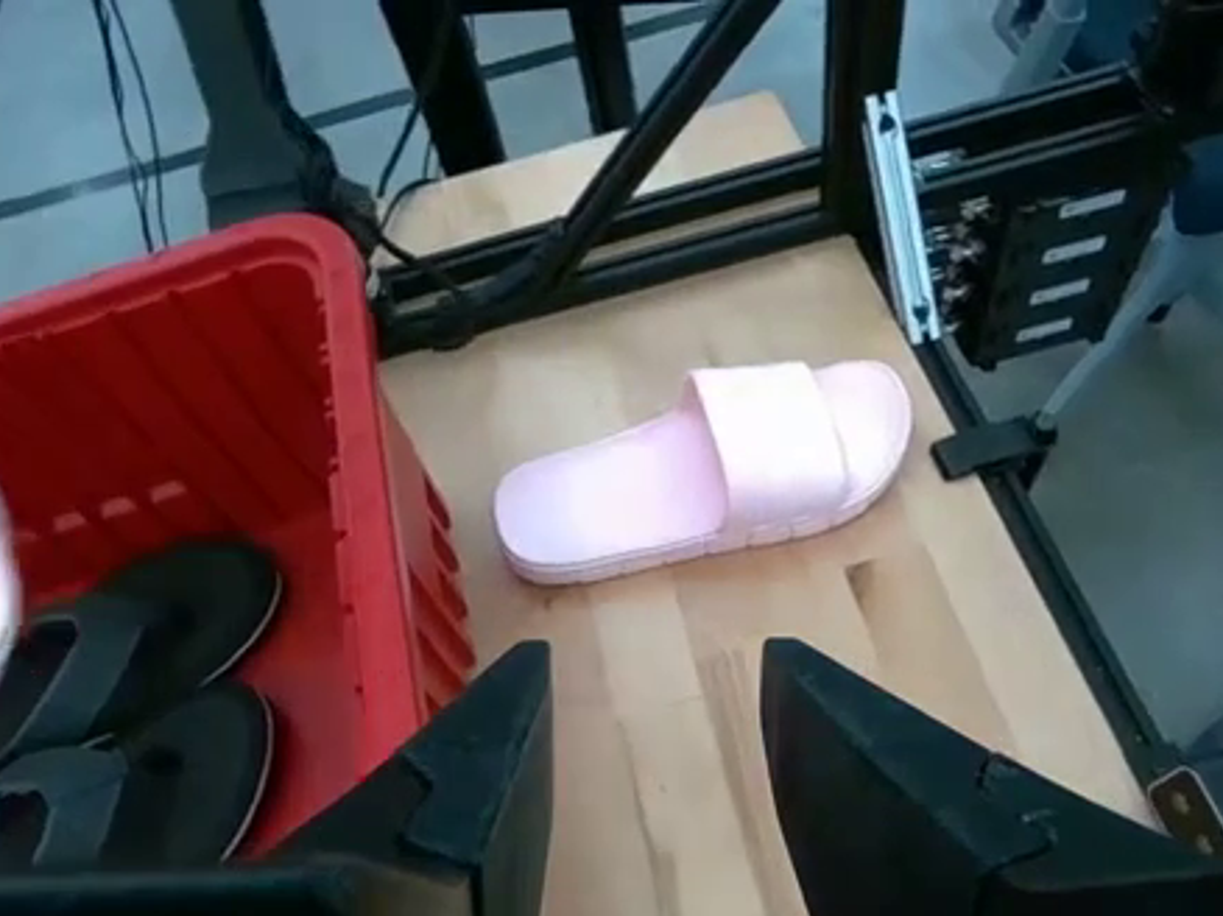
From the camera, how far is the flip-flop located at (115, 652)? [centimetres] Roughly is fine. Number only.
49
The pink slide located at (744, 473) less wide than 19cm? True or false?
True
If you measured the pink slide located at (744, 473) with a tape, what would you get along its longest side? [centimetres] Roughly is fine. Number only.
24
